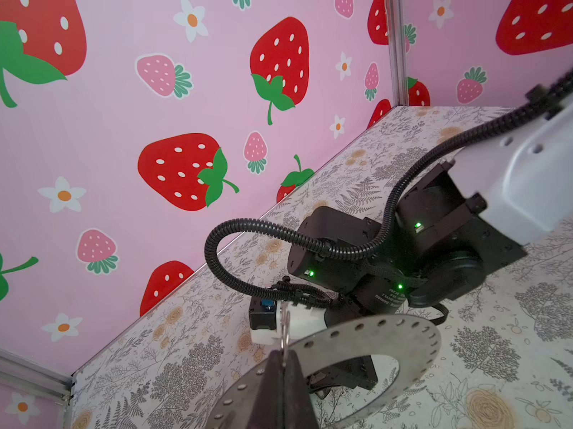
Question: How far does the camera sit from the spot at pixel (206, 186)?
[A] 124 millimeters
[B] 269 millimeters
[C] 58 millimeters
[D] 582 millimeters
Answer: D

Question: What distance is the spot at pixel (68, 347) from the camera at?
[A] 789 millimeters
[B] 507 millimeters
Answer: B

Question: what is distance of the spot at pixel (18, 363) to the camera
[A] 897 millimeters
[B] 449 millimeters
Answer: B

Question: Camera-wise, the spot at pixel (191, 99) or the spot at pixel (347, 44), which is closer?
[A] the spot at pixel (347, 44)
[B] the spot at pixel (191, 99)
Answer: B

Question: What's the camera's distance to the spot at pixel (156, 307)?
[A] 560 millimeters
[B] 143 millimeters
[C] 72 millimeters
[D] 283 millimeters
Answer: A

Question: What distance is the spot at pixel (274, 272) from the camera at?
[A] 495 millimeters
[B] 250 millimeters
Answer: A

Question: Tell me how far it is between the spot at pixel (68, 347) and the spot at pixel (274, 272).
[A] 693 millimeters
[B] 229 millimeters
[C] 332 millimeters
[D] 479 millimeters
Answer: D

